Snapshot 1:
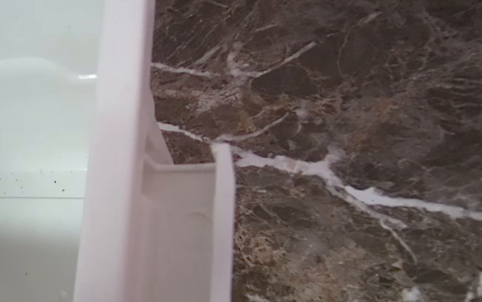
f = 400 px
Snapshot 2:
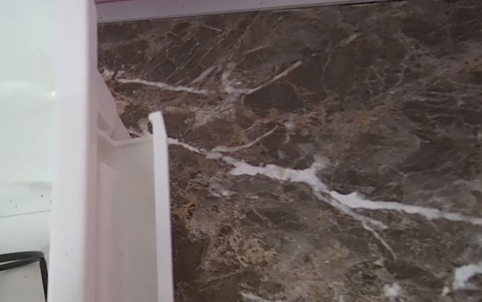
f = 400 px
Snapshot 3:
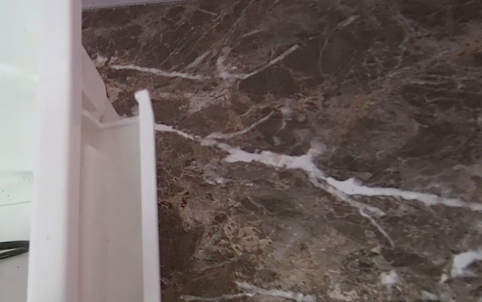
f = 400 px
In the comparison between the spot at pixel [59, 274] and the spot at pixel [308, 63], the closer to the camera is the spot at pixel [59, 274].
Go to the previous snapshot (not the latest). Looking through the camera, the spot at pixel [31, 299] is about 27.5 cm away.
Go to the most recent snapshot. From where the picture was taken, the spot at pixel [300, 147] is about 29.0 cm away.
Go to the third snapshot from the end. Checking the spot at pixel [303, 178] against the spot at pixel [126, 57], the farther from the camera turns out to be the spot at pixel [303, 178].
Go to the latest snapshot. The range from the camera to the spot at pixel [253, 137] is 29.6 cm.
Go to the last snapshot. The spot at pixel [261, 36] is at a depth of 32.3 cm.
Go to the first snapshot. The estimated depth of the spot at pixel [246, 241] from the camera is 26.1 cm.
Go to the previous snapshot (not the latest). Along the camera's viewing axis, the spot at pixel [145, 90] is 33.2 cm out.
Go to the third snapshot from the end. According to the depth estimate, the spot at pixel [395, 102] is 28.3 cm from the camera.
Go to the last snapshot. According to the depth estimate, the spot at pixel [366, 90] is 30.0 cm from the camera.
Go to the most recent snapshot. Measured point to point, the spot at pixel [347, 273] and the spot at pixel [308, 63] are 13.5 cm apart.
